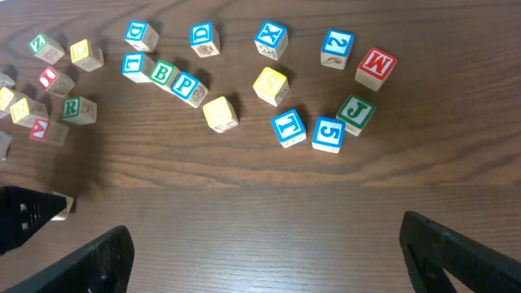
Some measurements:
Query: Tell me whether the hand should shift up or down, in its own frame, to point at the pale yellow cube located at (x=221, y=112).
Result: Down
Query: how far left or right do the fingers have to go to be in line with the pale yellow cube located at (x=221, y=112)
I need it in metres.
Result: Left 0.045 metres
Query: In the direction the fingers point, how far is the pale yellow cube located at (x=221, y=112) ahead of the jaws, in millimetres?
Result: 226 millimetres
